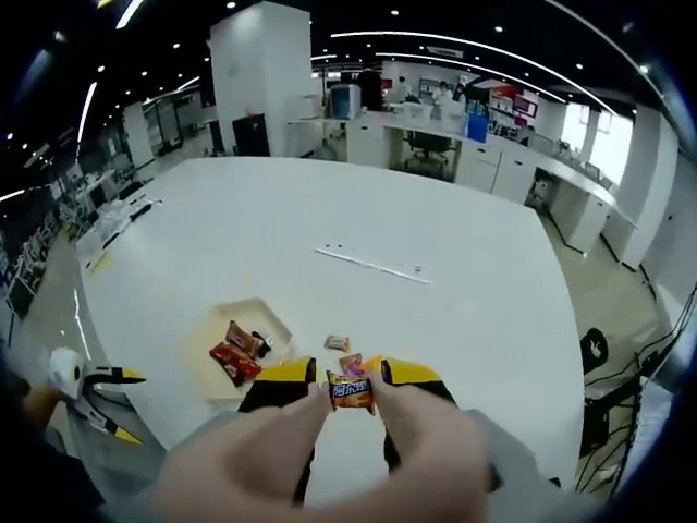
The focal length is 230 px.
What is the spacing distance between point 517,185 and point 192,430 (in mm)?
2688

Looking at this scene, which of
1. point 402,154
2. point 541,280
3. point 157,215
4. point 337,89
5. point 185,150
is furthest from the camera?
point 185,150

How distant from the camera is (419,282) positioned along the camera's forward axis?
19.53 inches

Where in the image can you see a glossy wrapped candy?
[352, 392]

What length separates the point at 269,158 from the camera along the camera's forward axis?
1160 mm

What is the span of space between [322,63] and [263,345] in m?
6.103

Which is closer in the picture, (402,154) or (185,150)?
(402,154)

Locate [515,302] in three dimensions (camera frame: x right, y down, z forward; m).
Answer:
(0.378, 0.091, 0.449)

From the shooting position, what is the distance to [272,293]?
46.9 centimetres

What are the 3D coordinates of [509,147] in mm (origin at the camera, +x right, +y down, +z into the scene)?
(1671, -1243, 1891)

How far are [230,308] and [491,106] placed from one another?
5.537 m

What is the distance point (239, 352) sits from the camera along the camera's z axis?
338 millimetres

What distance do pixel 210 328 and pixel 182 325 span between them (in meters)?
0.086

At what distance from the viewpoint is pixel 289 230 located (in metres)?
0.632

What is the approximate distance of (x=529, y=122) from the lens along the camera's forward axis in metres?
3.044

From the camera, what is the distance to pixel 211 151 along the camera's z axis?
2909 mm

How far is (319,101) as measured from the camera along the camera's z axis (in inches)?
87.65

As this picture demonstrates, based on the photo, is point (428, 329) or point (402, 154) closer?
point (428, 329)
